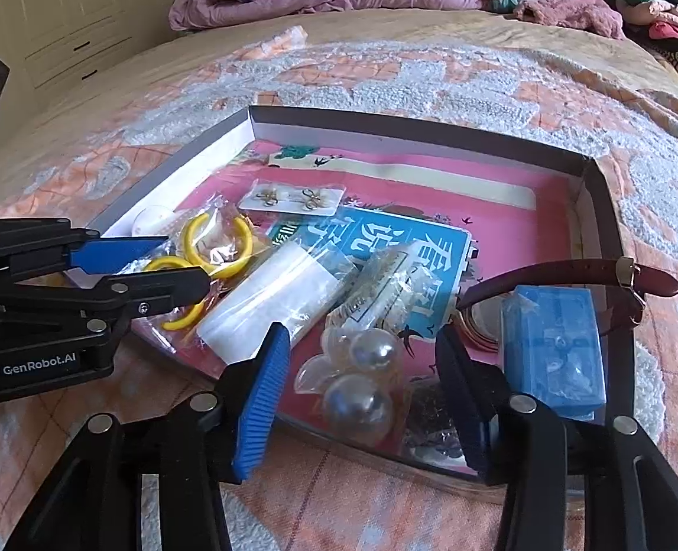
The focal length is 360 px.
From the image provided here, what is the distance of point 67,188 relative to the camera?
1.093 feet

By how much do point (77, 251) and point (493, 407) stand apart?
185 millimetres

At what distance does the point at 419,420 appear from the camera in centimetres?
11.4

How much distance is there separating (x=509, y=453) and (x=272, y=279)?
0.437 feet

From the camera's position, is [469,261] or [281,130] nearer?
[469,261]

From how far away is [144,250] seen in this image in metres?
0.173

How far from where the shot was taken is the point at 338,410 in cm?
11.7

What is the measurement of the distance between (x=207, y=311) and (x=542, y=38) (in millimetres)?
999

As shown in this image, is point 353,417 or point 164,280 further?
point 164,280

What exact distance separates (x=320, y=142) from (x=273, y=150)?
0.146ft

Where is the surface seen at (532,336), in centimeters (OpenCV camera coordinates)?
(5.6, 1.9, 9.5)

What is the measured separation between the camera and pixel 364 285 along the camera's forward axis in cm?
16.7

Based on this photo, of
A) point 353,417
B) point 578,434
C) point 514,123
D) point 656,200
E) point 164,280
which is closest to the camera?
point 578,434

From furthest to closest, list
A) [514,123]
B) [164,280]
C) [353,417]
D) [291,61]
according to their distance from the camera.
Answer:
[291,61] → [514,123] → [164,280] → [353,417]

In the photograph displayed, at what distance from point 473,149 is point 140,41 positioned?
102.60 inches

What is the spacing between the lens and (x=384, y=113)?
1.150ft

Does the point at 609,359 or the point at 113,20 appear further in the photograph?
the point at 113,20

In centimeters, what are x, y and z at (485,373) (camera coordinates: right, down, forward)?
(3.8, 2.7, 8.8)

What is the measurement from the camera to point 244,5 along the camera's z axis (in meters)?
1.145

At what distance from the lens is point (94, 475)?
53mm

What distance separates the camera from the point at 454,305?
17.7 cm

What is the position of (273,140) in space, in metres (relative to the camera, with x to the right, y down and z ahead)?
(-0.062, -0.124, 0.318)

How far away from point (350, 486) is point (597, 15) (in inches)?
55.88
